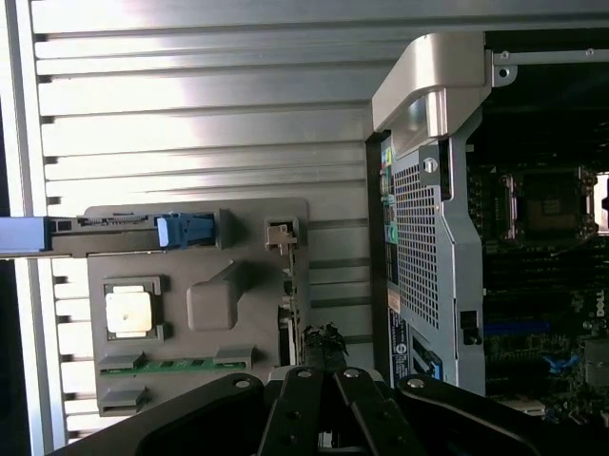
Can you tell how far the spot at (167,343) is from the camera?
approx. 37.1 centimeters

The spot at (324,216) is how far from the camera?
approx. 37.8 centimeters

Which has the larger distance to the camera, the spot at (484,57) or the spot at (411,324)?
the spot at (411,324)

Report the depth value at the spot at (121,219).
approx. 21.9 centimeters

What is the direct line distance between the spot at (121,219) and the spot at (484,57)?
approx. 22.9 centimeters

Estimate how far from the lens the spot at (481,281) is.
approx. 21.2 centimeters

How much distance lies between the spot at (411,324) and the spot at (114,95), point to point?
approx. 35.1 centimeters

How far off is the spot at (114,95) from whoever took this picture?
approx. 36.9 centimeters

